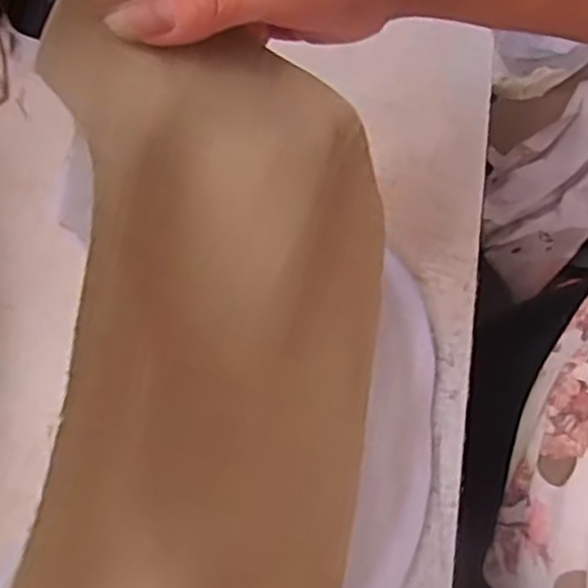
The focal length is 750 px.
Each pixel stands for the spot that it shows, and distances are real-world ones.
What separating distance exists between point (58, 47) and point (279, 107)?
0.251 feet

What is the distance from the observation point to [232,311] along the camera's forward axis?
0.935 ft

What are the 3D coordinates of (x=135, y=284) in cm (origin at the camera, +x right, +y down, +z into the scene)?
(-5.1, -0.4, 25.0)

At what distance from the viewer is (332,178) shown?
11.46 inches

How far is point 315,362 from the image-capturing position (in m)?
0.32

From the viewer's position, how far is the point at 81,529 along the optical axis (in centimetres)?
22.8

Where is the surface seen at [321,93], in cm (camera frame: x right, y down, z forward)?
(1.1, -7.6, 27.8)

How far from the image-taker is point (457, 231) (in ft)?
1.35

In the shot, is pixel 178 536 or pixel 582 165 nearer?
pixel 178 536

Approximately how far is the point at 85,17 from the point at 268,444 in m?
0.17

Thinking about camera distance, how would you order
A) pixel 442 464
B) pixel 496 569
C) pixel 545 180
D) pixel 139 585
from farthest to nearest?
1. pixel 545 180
2. pixel 496 569
3. pixel 442 464
4. pixel 139 585

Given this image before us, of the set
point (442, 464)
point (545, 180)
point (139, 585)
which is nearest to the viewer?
point (139, 585)

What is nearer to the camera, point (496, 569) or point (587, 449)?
point (587, 449)

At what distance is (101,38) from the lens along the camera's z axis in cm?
24.2

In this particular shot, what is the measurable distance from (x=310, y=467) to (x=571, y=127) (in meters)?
0.52

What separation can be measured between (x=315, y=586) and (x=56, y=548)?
0.12m

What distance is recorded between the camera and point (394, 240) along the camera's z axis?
0.41m

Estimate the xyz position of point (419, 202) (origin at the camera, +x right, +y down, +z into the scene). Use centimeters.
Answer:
(7.3, -5.2, 41.8)

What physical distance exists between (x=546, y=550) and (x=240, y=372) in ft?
0.75

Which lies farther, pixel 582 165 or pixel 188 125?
pixel 582 165

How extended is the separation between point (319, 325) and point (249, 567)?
0.10 meters

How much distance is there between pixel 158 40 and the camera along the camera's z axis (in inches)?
9.70

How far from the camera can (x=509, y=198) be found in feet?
2.24
